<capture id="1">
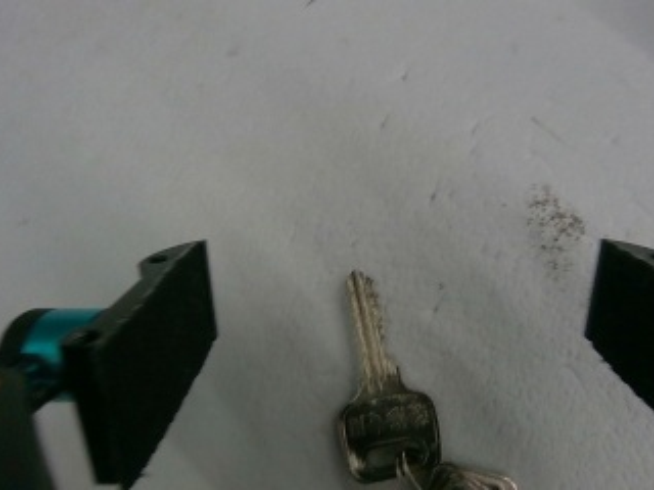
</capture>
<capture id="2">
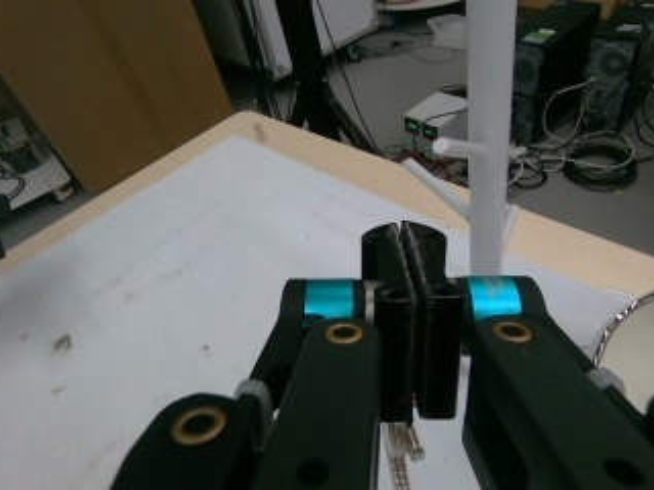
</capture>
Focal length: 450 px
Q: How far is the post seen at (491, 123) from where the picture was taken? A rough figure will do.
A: 199 millimetres
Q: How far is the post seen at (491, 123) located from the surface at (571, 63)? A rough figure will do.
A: 1590 millimetres
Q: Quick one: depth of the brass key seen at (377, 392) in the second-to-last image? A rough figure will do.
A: 112 millimetres
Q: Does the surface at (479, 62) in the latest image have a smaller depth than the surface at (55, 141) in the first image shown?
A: Nope
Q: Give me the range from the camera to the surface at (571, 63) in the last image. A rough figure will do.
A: 1472 millimetres
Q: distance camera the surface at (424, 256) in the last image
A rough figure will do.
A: 95 millimetres
